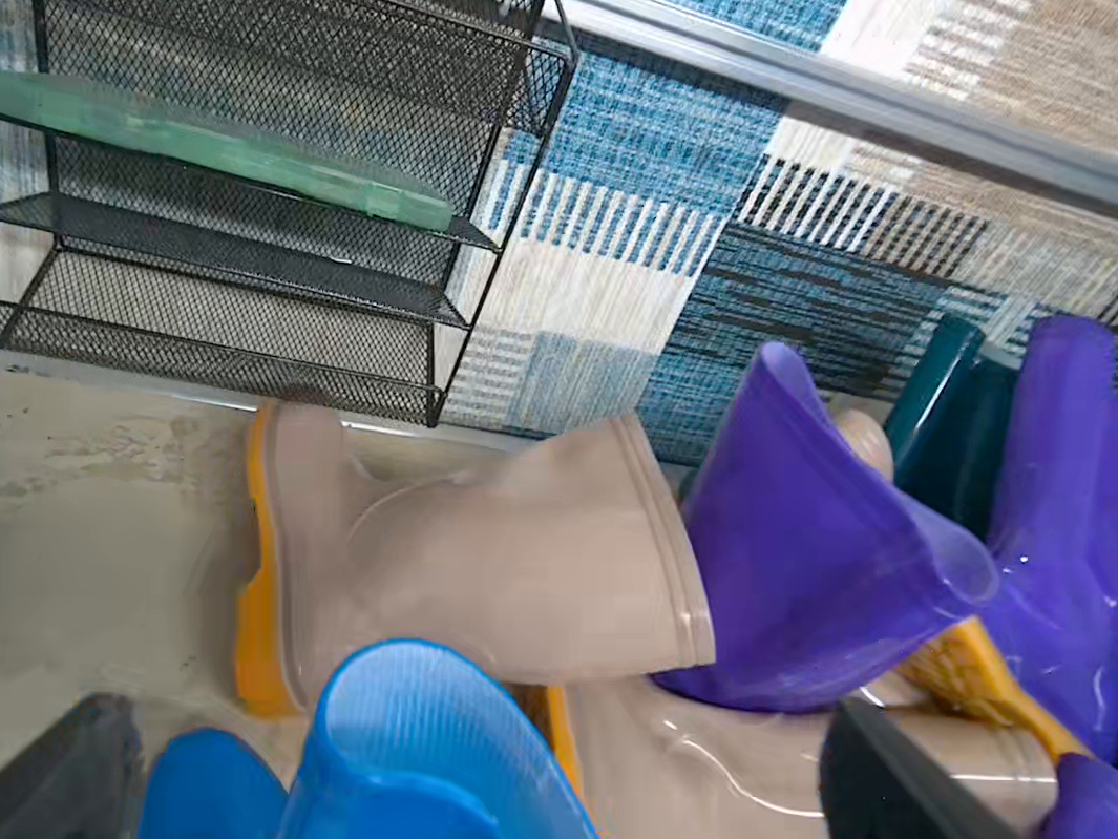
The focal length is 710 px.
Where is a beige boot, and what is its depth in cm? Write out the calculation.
Position in the image: (526, 559)
Edge pixels: (262, 559), (678, 514)
Apparent size = √((678 - 262)² + (559 - 514)²) = 418 px
Physical size ≈ 25.4 cm
Distance = focal length · physical size / apparent size = 710 · 25.4 / 418 = 43.1 cm
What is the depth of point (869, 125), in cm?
58.5
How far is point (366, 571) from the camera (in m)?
0.421
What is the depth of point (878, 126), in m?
0.586
